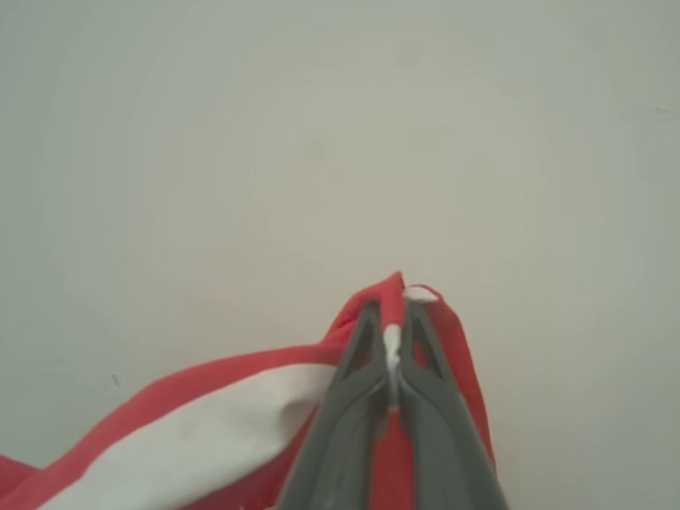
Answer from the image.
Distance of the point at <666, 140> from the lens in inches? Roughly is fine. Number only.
9
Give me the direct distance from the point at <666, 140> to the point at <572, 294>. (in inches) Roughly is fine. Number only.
4
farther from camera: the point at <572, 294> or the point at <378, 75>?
point at <378, 75>
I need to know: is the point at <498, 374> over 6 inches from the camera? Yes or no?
Yes.
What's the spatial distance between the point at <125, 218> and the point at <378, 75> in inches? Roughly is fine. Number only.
10
